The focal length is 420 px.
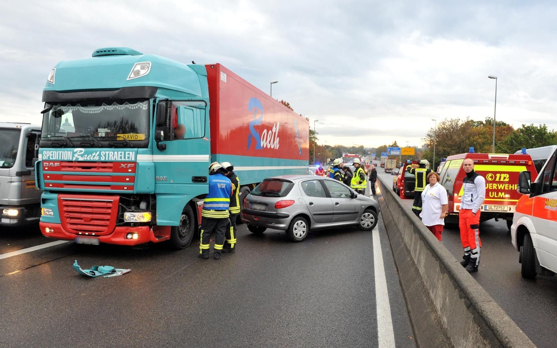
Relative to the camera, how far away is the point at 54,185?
7082 millimetres

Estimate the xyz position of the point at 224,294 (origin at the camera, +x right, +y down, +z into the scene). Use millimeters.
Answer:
(-687, 1533, 5312)

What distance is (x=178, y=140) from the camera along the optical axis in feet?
23.3

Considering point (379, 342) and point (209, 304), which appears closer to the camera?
point (379, 342)

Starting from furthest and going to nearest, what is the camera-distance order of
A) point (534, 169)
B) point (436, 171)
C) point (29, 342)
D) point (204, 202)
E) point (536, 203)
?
point (436, 171)
point (534, 169)
point (204, 202)
point (536, 203)
point (29, 342)

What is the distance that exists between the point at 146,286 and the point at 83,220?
2.10 meters

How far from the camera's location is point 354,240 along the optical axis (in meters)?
9.34

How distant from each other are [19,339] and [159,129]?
12.3 feet

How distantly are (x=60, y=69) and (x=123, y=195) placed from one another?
2552 millimetres

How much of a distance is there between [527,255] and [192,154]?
555 centimetres

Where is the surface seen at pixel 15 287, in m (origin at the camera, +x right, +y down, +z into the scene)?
(-3.43, 1.48, 5.43)

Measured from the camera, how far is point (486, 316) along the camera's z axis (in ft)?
8.25

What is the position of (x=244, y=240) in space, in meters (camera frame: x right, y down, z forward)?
(-0.75, 1.47, 9.20)

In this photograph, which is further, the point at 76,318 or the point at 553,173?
the point at 553,173

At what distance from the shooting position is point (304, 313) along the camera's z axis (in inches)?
184

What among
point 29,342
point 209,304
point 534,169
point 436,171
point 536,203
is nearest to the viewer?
point 29,342

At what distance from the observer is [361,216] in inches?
413

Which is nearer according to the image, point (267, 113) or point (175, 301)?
point (175, 301)

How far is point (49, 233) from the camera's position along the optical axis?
7082mm

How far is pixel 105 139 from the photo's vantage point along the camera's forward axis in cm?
682

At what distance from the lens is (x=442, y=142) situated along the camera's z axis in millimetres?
72062

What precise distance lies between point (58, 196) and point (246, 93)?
4966 millimetres

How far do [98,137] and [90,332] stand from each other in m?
3.71
